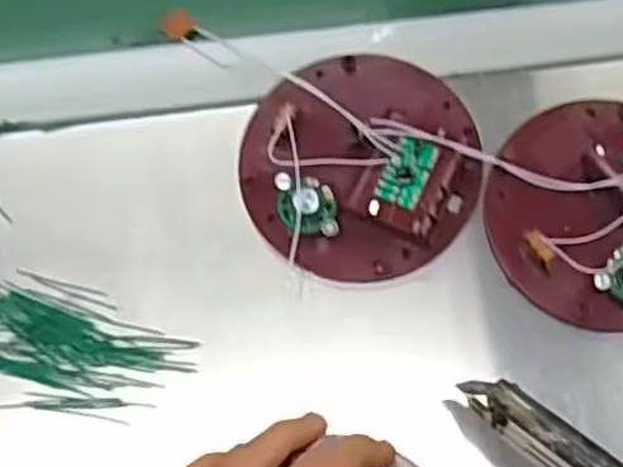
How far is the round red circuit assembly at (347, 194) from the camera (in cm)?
39.8
